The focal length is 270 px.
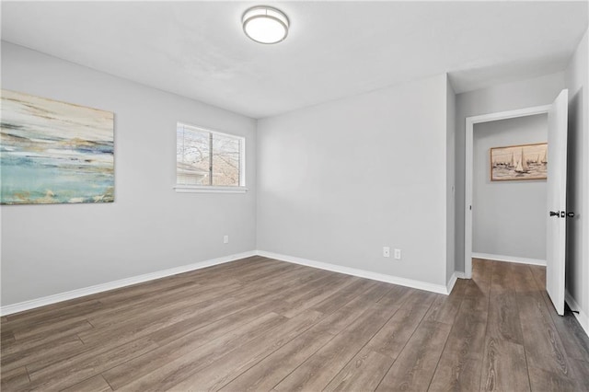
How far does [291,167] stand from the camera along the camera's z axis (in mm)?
4555

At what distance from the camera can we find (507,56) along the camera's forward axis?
269 cm

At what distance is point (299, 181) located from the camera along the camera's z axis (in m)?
4.45

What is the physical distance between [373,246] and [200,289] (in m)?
2.24

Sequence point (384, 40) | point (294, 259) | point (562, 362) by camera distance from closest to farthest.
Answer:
point (562, 362) < point (384, 40) < point (294, 259)

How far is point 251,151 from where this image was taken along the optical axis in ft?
16.3

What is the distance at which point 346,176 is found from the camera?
12.8ft

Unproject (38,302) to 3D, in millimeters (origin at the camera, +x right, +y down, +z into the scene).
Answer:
(-2499, 1037, 2654)

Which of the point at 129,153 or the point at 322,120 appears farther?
the point at 322,120

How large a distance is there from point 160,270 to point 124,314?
1162 millimetres

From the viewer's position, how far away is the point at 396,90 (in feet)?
11.3

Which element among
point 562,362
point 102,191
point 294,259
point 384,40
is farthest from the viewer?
point 294,259

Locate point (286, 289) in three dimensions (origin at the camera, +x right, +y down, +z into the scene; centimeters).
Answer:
(-9, 110, 320)

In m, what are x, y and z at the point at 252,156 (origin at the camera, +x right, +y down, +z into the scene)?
(-0.77, -0.72, 5.00)

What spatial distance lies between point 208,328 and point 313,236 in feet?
7.61

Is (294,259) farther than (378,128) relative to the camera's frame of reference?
Yes

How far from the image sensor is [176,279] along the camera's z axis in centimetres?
355

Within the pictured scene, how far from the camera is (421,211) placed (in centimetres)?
326

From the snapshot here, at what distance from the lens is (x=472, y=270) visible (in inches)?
159

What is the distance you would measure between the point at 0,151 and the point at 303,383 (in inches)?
126

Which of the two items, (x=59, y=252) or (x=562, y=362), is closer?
(x=562, y=362)

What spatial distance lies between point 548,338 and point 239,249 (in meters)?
3.93

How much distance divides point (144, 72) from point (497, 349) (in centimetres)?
420
